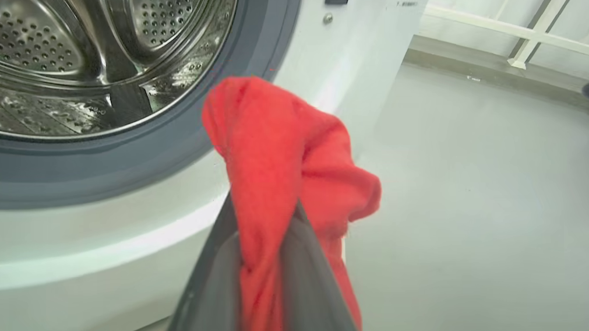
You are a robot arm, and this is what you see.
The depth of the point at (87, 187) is 245 millimeters.
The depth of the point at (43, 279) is 264 millimeters.
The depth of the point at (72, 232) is 269 millimeters.
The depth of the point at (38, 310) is 286 millimeters.
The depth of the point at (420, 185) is 816 millimeters.
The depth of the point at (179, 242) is 326 millimeters.
